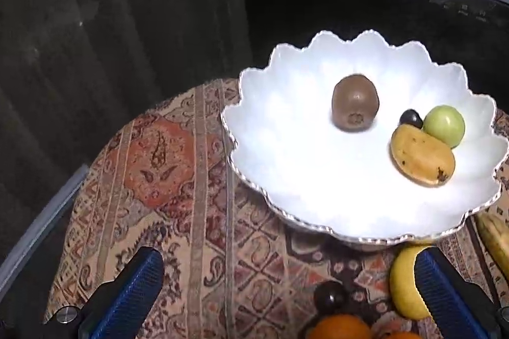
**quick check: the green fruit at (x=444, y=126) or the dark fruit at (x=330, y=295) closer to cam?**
Looking at the green fruit at (x=444, y=126) and the dark fruit at (x=330, y=295), the camera sits closer to the dark fruit.

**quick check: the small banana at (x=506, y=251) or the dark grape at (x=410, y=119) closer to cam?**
Looking at the small banana at (x=506, y=251) and the dark grape at (x=410, y=119), the camera sits closer to the small banana.

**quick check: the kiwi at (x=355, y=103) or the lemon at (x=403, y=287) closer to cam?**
Looking at the kiwi at (x=355, y=103) and the lemon at (x=403, y=287), the camera sits closer to the lemon.

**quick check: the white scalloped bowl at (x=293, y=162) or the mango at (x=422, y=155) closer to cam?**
Looking at the white scalloped bowl at (x=293, y=162) and the mango at (x=422, y=155), the camera sits closer to the mango.

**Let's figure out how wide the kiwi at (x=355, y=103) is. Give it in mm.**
To fit around the kiwi at (x=355, y=103), the fingers should spread 53 millimeters.

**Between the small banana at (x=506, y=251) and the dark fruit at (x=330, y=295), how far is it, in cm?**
The segment joining the dark fruit at (x=330, y=295) and the small banana at (x=506, y=251) has a length of 17.1 centimeters.

